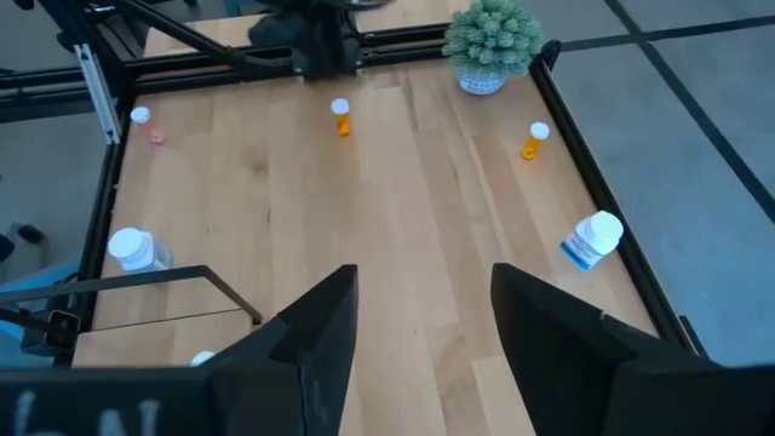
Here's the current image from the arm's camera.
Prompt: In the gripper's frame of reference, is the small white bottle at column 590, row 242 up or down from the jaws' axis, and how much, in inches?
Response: Down 5.8 inches.

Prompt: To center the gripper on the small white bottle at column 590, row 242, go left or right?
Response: Right.

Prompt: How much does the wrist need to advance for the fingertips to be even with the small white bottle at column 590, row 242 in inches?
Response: 13.7 inches.

